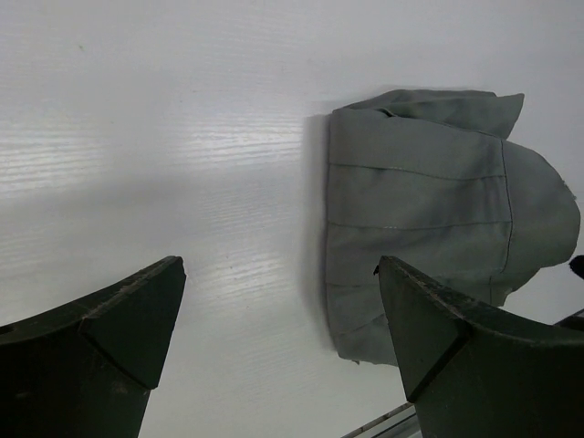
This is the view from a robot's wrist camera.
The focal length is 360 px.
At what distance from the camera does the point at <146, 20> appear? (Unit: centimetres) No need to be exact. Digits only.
22
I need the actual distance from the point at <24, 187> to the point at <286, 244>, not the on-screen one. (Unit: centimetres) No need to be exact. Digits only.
17
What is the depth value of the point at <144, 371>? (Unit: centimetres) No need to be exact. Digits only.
11
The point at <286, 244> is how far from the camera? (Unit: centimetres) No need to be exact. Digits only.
28
